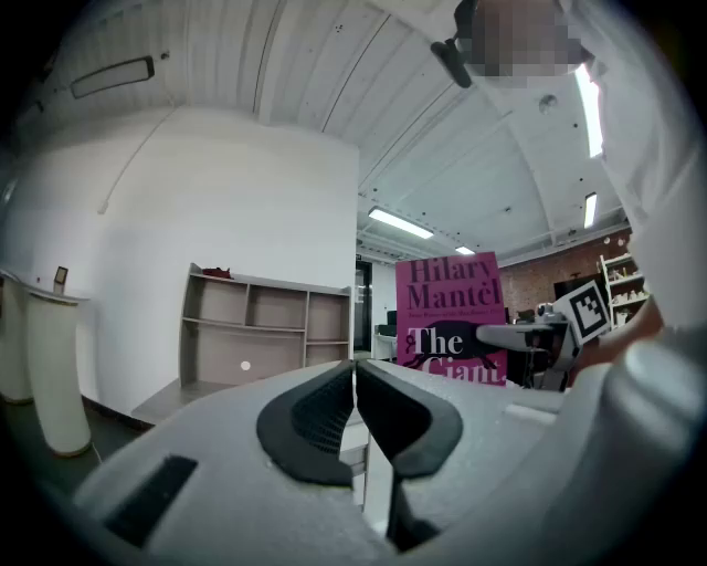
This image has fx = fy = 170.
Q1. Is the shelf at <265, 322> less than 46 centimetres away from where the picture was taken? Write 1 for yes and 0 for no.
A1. 0

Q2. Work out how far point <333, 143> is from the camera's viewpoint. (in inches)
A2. It's 57.5 inches away.

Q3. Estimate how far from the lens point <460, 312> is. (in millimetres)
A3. It's roughly 234 millimetres from the lens.

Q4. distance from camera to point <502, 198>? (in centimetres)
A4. Roughly 195.9 centimetres from the viewpoint.

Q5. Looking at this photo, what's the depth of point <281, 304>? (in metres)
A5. I'd estimate 0.971 metres.

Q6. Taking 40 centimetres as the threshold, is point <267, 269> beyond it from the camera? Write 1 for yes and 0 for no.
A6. 1

